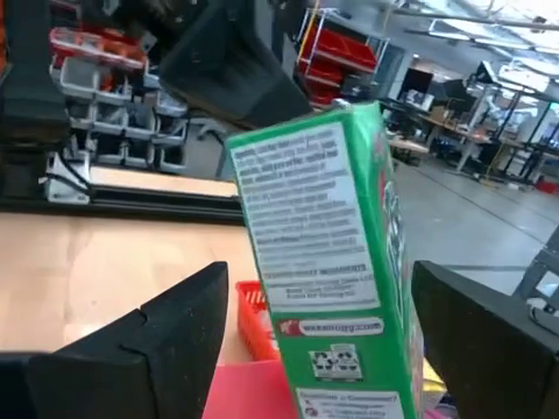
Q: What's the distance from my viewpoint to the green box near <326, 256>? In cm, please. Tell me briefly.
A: The green box near <326, 256> sits about 11.1 centimetres away.
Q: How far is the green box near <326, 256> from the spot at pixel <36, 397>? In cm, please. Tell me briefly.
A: About 8.4 centimetres, straight-line.
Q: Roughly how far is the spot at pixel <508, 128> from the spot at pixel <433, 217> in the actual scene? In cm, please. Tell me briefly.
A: I get 277.5 centimetres.
